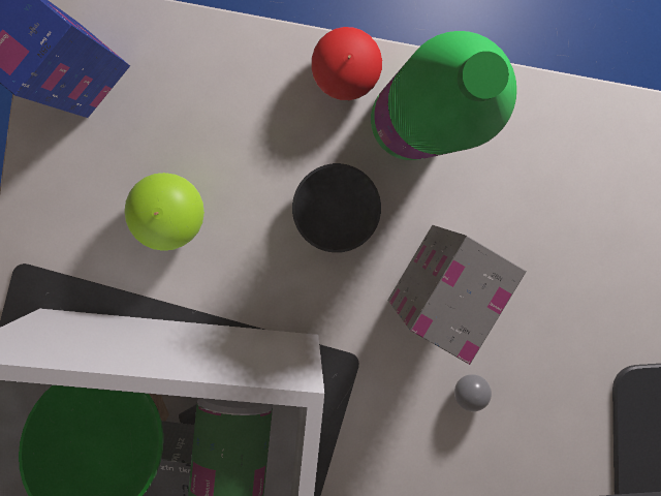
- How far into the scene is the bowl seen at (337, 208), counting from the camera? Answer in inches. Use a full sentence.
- The z-distance from the camera to the bowl seen at (337, 208) is 30.2 inches.
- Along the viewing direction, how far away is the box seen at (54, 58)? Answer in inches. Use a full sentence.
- From where the picture was taken, the box seen at (54, 58) is about 22.5 inches away.
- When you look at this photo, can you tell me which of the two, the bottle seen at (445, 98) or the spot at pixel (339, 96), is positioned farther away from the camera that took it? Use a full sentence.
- In terms of distance to the camera, between the bottle seen at (445, 98) and the spot at pixel (339, 96) the larger belongs to the spot at pixel (339, 96).
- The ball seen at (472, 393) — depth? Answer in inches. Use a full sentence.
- The camera's distance to the ball seen at (472, 393) comes out to 29.7 inches.
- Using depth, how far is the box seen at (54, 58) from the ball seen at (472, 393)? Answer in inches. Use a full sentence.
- The estimated distance from the ball seen at (472, 393) to the box seen at (54, 58) is 20.3 inches.
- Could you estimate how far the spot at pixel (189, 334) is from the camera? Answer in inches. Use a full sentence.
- In camera coordinates, the spot at pixel (189, 334) has a depth of 28.2 inches.
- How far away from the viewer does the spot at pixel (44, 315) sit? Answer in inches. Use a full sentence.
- The spot at pixel (44, 315) lies at roughly 28.8 inches from the camera.
